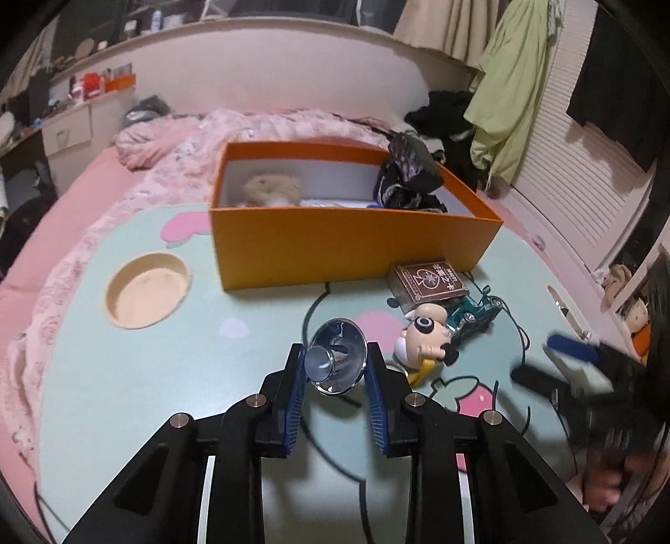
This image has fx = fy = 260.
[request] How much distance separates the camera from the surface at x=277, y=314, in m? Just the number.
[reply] 0.165
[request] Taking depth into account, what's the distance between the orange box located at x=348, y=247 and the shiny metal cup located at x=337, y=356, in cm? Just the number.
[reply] 8.1
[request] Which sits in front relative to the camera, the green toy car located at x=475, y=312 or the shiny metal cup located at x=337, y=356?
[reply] shiny metal cup
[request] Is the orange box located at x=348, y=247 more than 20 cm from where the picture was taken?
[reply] No.
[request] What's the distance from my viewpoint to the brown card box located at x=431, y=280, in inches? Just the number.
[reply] 7.2
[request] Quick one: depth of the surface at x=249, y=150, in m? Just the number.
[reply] 0.208
